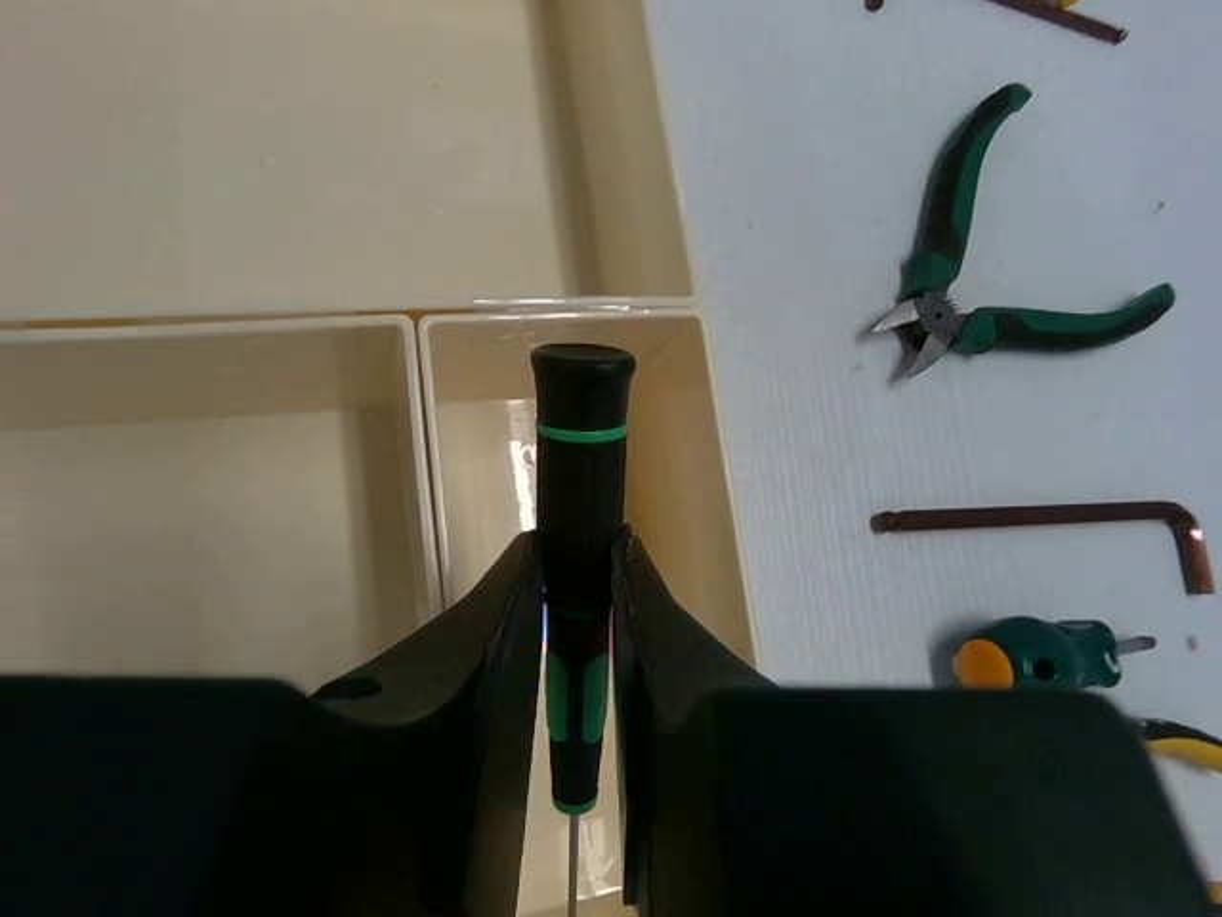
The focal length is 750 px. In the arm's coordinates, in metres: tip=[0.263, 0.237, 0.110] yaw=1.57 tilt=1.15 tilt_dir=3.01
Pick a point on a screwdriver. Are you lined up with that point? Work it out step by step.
Screwdriver: at (583, 381)
Where the gripper would land if lowered vertically: (579, 552)
Gap right in the picture: about -0.009 m
Gap up in the picture: about 0.023 m
Picture right, in the arm's axes = (cos(yaw), sin(yaw)) = (cos(1.57), sin(1.57)) = (0.001, 1.000)
Picture up, in the arm's axes = (-sin(yaw), cos(yaw)) = (-1.000, 0.001)
Move = gap right * picture right + gap up * picture up = -0.009 * (0.001, 1.000) + 0.023 * (-1.000, 0.001) = (-0.023, -0.009) m
Goal = tip + move = (0.263, 0.237) + (-0.023, -0.009) = (0.240, 0.228) m
Length of the move = sqrt((-0.023)^2 + (-0.009)^2) = 0.025 m
Lined up (within 0.02 m)? 0.025 >= 0.02, so no
